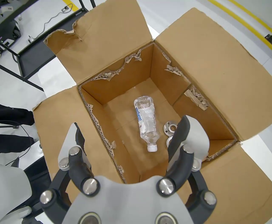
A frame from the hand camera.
Q1. what is distance of pixel [223, 163] to the camera
A1. ~17.9 cm

Q2. What's the camera's distance to pixel [227, 135]?
A2. ~21.2 cm

Q3. Pick the farther one: pixel [150, 43] or pixel [154, 145].
A3. pixel [154, 145]

Q4. Depth to pixel [223, 139], please.
A4. ~22.7 cm

Q5. How far is pixel [204, 182] from where the picture was taken?
A5. ~7.2 cm

Q6. Guess how far pixel [47, 163] is from the lens.
A6. ~20.1 cm

Q7. If I drew a straight line from pixel [227, 135] to pixel [150, 43], how long would it be?
A7. ~29.0 cm

